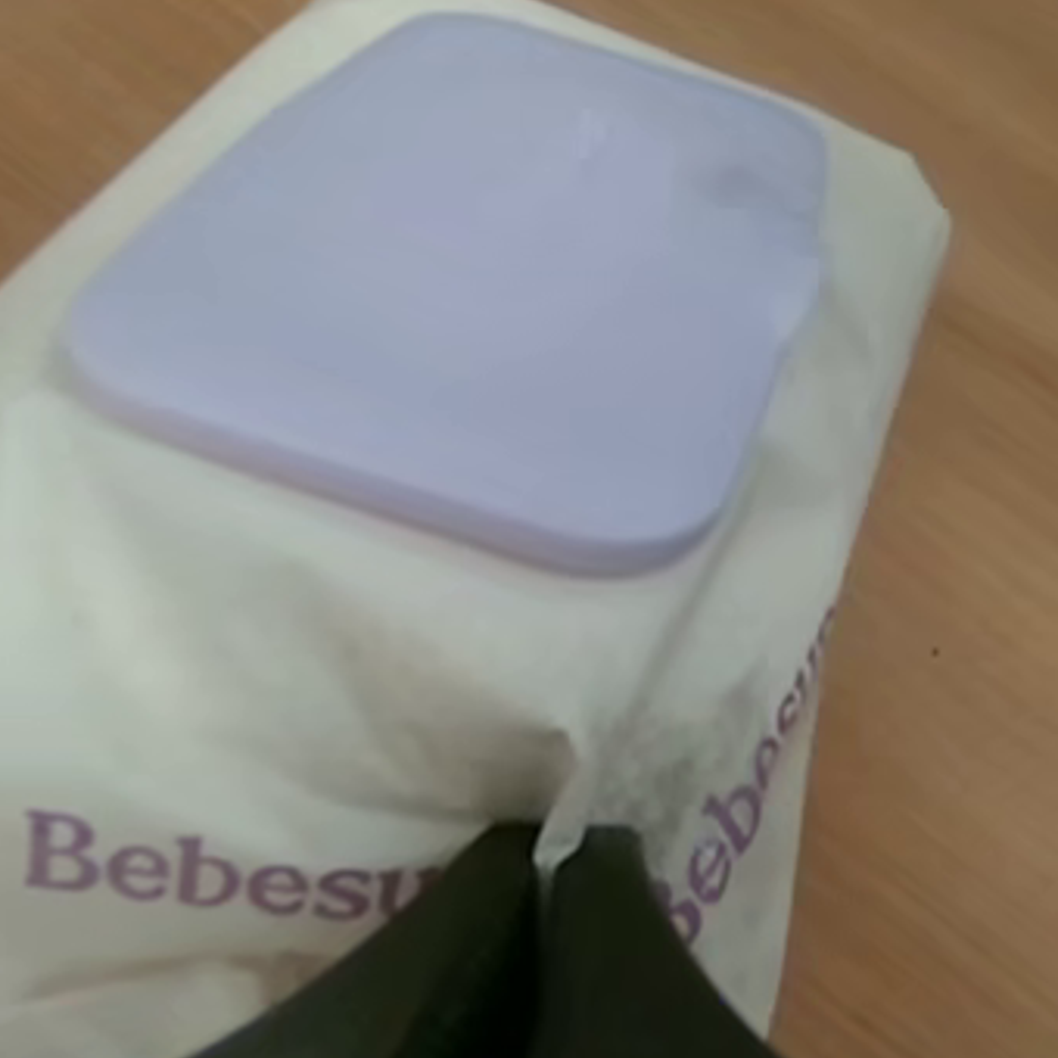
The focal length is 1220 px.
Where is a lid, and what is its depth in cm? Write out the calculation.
Position in the image: (486, 300)
Edge pixels: (194, 184), (775, 370)
Apparent span = √((775 − 194)² + (370 − 184)²) = 610 px
Actual span ≈ 6.8 cm
Distance from the camera = focal length × actual span ÷ apparent span = 1220 × 6.8 ÷ 610 = 13.6 cm
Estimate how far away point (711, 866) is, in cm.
13.6
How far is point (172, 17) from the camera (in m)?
0.273
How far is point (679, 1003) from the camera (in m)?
0.084
